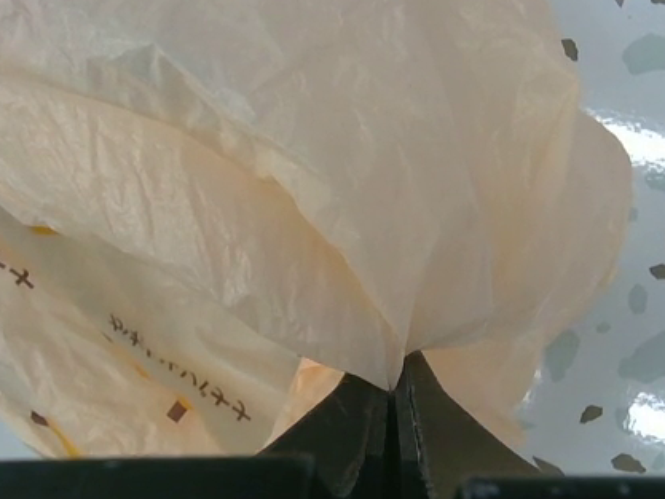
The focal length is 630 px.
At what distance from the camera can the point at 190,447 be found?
0.817 feet

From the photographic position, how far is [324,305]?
114 mm

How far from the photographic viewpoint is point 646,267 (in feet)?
0.770

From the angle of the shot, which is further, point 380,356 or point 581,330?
point 581,330

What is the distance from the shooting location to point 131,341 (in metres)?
0.256

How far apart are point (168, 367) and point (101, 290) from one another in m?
0.041

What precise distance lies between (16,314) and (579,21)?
240 mm

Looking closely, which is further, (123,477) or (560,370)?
(560,370)

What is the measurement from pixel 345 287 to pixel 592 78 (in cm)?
17.6

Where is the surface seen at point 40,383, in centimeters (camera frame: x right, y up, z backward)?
(-10.6, -4.9, -23.7)

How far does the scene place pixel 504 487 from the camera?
0.032 meters

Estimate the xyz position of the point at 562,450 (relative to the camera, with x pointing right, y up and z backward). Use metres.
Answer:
(0.096, -0.084, -0.250)

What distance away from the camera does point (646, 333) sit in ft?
0.774

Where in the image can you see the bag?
[276,126]

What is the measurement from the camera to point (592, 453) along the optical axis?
0.246 metres

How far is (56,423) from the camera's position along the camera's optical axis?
0.782ft

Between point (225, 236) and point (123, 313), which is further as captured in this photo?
point (123, 313)
